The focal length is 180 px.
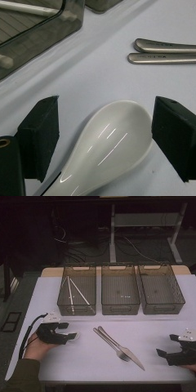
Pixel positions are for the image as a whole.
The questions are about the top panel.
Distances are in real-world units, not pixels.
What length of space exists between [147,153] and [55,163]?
65 mm

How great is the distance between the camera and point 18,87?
5.69 inches

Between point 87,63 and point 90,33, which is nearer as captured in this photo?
point 87,63

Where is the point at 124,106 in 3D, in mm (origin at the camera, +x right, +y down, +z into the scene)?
(22, 7, 147)

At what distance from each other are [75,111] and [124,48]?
92 mm

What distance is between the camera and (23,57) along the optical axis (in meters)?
0.148

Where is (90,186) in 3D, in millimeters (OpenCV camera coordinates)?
(-5, 56, 112)

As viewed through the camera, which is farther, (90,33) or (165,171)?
(90,33)

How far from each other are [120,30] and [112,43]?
0.085 ft

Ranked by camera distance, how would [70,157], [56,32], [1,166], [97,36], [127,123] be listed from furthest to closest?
[97,36] → [56,32] → [127,123] → [70,157] → [1,166]

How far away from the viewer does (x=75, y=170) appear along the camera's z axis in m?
0.116

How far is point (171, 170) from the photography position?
12.6 cm

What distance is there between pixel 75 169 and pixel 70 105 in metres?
0.049

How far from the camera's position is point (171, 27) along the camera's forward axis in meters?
0.222

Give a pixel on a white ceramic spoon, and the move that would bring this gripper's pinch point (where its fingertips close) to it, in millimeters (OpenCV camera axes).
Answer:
(108,143), offset (3, 25, 16)

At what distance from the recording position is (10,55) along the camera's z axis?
0.135 meters

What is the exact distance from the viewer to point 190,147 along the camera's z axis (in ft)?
0.228

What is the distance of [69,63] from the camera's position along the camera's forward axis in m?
0.167
